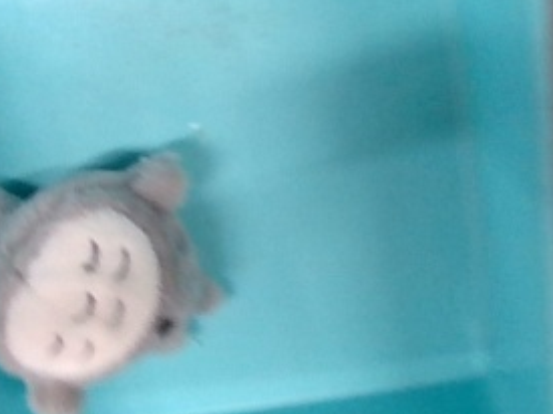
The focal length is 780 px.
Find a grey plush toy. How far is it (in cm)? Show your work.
Location: (91, 282)
Endpoints: (75, 177), (112, 373)
Apparent size = √((112 − 75)² + (373 − 177)²) = 199 px
Physical size ≈ 8.3 cm
Depth = focal length × physical size / apparent size = 780 × 8.3 / 199 = 32.5 cm
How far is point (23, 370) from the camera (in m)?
0.311
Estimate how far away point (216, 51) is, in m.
0.325
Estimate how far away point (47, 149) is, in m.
0.348
